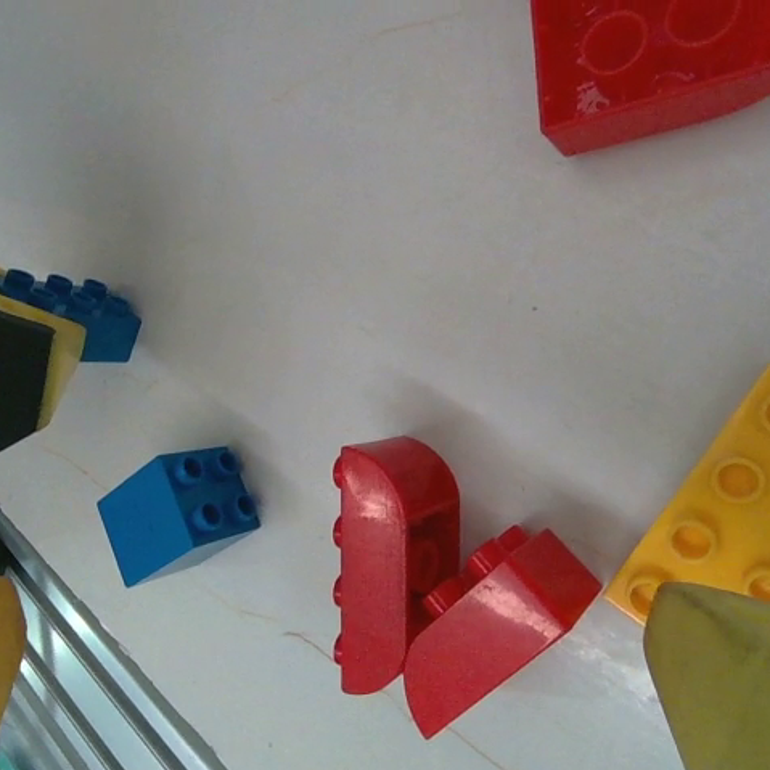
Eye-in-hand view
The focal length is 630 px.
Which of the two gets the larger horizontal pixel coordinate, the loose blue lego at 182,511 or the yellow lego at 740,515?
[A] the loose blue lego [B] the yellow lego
B
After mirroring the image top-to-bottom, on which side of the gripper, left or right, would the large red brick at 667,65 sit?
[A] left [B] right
B
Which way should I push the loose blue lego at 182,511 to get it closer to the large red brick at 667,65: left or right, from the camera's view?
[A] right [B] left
A
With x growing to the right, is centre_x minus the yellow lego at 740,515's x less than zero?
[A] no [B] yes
B
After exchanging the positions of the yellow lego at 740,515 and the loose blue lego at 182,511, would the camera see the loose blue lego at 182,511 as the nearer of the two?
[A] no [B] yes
B
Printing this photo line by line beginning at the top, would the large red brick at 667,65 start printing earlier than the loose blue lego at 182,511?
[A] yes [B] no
A
